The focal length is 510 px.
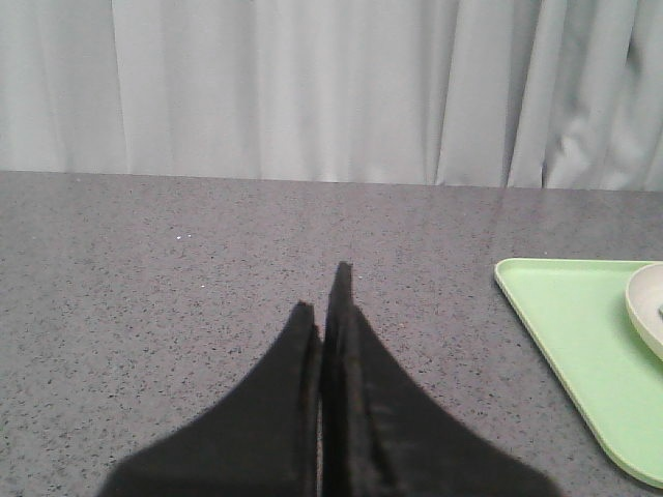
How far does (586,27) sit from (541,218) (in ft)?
0.865

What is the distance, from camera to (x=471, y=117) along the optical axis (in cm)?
71.4

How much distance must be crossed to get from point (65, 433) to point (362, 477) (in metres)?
0.331

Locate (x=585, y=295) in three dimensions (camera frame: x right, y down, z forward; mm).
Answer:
(251, 69, 506)

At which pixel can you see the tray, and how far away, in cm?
(580, 331), 45.4 cm

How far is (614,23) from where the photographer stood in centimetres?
67.2

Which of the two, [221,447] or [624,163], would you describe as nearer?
[221,447]

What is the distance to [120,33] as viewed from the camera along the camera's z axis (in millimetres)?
640

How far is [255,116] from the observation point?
2.302 feet

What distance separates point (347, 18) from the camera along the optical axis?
0.651 m

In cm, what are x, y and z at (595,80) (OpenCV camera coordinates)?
(36.2, -20.1, 70.7)

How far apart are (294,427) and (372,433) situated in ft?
0.035

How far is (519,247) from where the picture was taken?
59.9 cm

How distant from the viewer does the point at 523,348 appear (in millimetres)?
432

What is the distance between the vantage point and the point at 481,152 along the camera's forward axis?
743mm

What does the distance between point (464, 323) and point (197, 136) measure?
0.449 m

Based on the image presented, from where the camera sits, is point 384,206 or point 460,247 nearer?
point 460,247

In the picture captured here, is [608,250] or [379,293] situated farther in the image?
[608,250]
